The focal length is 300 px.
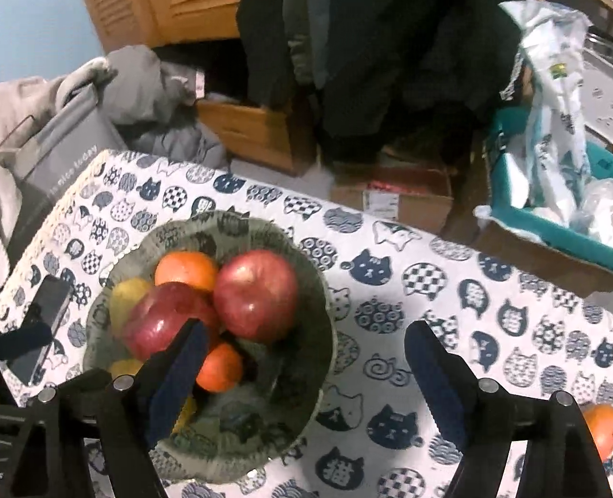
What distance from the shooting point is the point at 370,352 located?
229 mm

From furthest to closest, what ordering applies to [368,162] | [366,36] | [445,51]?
1. [368,162]
2. [445,51]
3. [366,36]

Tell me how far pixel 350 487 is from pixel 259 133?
0.773 meters

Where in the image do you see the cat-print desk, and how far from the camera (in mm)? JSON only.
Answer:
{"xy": [462, 272], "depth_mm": 241}

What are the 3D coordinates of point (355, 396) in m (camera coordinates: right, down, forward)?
(0.039, 0.116, 0.211)

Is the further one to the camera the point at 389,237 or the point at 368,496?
the point at 389,237

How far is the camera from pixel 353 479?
0.168m

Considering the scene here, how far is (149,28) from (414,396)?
964 millimetres

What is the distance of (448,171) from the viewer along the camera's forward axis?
1.999 feet

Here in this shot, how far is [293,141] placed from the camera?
735 mm

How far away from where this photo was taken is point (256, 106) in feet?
2.318

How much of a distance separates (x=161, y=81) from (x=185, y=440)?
738 mm

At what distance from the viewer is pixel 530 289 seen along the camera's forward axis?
224 mm

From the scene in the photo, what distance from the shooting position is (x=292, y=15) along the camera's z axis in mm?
355

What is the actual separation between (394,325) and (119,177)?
0.431 meters

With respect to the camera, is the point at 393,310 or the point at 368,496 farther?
the point at 393,310

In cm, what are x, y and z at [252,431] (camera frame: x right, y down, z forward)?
(-4.6, 15.5, 21.5)

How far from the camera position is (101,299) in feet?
0.812
